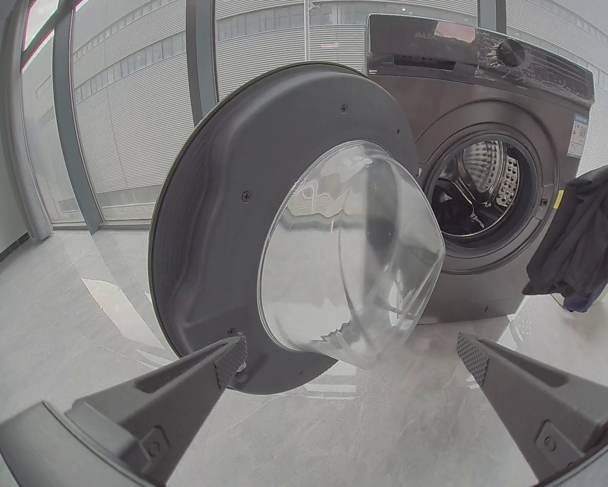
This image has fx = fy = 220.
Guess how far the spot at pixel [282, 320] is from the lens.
22.8 centimeters.

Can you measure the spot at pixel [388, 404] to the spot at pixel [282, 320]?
49.2 centimeters.

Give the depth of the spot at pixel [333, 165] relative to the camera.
21.0 centimeters.

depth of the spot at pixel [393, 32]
27.6 centimeters.

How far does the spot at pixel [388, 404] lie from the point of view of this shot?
49.1 centimeters.

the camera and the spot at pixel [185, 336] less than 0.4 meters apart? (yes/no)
Yes.

